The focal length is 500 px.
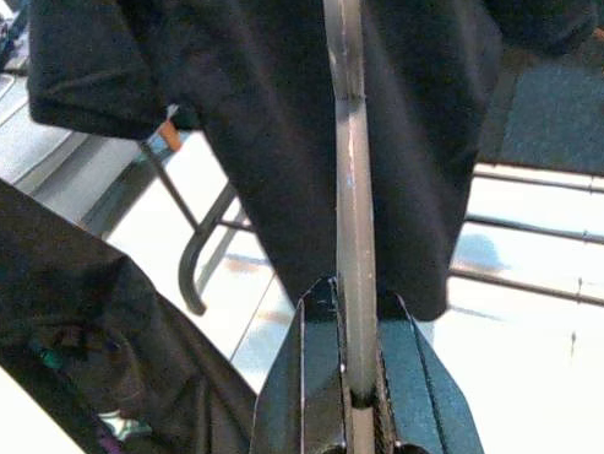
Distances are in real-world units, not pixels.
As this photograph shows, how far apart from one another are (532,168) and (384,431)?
3.480ft

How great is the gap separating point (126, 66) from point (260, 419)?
1.297 ft

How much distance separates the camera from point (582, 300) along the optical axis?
2.694 ft

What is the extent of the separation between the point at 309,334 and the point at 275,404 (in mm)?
14

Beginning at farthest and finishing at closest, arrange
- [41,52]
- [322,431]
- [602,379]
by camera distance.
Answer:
1. [602,379]
2. [41,52]
3. [322,431]

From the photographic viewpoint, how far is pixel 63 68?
38.8 cm

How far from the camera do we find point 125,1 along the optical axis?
390 mm

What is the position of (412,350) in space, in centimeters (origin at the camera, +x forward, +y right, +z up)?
(7.9, 1.8, -2.0)

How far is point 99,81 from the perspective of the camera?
1.317 feet

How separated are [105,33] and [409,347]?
1.288ft

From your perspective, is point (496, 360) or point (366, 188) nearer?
point (366, 188)

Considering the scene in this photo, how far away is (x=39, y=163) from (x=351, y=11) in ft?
3.208

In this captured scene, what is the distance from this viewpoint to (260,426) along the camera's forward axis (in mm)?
71

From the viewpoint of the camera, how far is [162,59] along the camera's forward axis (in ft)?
1.361

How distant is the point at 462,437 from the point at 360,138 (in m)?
0.044

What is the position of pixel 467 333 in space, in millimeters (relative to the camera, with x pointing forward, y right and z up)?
(843, 283, -181)

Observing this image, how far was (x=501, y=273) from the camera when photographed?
34.99 inches

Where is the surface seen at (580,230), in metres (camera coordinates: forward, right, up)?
(0.896, 0.509, -0.005)

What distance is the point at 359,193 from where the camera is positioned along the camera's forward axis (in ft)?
0.239

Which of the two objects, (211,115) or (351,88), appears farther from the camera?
(211,115)

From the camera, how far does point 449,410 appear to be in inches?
2.78

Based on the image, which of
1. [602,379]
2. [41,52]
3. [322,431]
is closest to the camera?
[322,431]

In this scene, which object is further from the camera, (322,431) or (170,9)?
(170,9)
